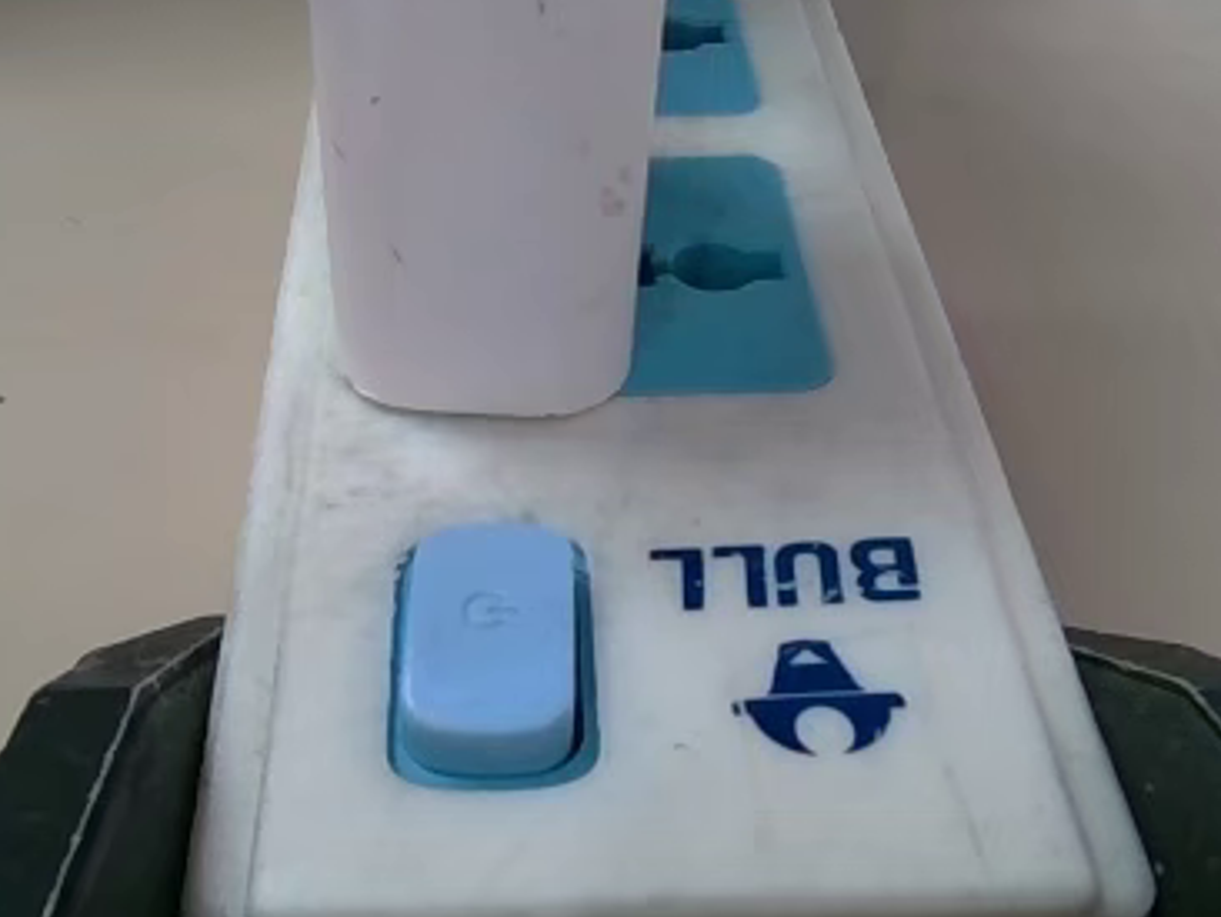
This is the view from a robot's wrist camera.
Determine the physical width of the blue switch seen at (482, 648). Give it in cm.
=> approx. 1.1 centimetres
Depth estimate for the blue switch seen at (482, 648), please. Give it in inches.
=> approx. 3.1 inches
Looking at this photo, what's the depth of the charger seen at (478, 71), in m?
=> approx. 0.080 metres
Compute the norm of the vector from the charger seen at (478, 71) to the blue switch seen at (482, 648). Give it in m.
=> approx. 0.035 metres
